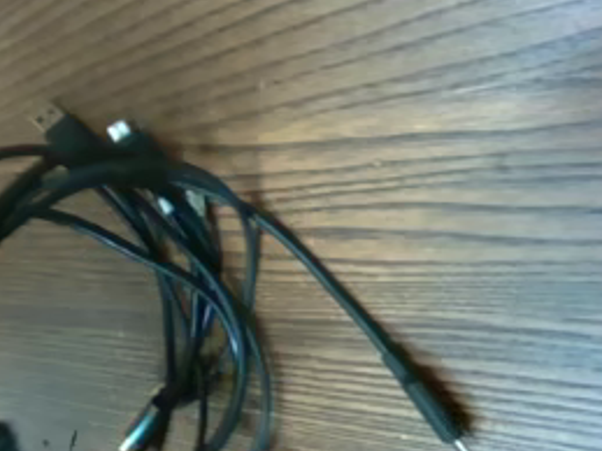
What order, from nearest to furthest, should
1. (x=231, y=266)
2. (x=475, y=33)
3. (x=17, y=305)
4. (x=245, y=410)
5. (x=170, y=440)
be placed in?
(x=475, y=33) → (x=231, y=266) → (x=245, y=410) → (x=170, y=440) → (x=17, y=305)

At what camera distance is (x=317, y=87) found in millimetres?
250

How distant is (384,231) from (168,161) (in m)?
0.08

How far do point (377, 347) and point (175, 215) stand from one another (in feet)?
0.29

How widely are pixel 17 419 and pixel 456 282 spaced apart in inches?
10.51

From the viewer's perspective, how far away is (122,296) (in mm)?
324

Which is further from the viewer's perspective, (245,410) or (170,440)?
(170,440)

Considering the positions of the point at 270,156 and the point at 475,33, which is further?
the point at 270,156

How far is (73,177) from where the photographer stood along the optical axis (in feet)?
0.95

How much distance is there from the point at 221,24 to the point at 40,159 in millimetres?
106

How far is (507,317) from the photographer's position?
0.25 m

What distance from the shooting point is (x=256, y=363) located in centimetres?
29.8

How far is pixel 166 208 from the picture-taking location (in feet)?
0.93

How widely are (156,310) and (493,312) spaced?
0.14 m

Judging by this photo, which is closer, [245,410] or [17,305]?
[245,410]

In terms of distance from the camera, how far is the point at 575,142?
22.1cm

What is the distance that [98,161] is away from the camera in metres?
0.29

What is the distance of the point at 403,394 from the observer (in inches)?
10.76

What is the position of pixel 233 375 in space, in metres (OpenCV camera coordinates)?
(-0.027, 0.060, 0.302)

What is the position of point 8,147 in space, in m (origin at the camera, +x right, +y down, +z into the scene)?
(-0.132, -0.036, 0.325)

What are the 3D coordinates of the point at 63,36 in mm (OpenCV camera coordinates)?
(-95, -77, 292)

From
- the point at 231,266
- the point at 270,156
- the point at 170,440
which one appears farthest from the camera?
the point at 170,440

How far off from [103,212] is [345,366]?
11.6 cm
